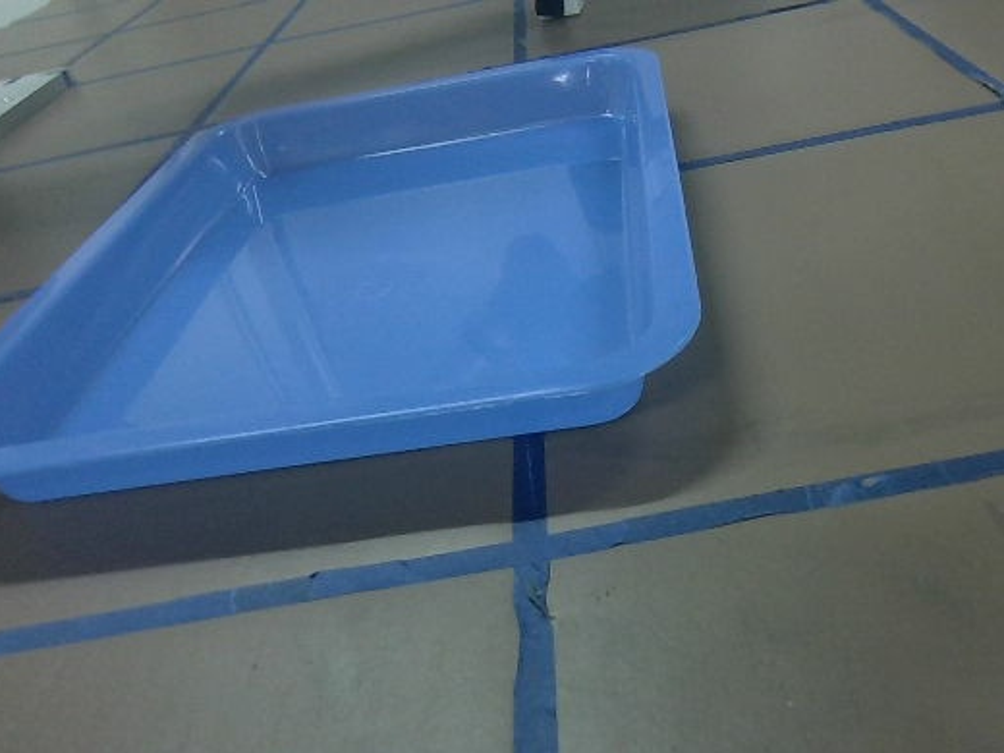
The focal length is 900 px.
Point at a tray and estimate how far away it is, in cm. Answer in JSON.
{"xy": [445, 261], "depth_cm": 39.9}
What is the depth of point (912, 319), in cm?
30.4
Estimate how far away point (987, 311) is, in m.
0.300
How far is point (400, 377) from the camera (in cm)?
32.8
